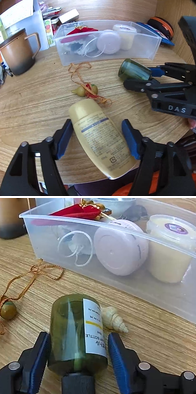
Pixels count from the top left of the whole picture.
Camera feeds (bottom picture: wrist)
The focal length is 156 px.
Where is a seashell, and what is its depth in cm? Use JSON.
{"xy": [114, 322], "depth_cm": 13.0}
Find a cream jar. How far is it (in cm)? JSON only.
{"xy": [170, 251], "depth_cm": 9.8}
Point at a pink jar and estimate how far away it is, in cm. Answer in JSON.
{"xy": [120, 252], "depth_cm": 13.1}
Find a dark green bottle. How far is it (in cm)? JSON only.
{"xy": [75, 332], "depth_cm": 9.6}
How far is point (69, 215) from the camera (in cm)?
15.7
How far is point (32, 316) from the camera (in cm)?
15.6
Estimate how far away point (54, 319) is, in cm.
11.2
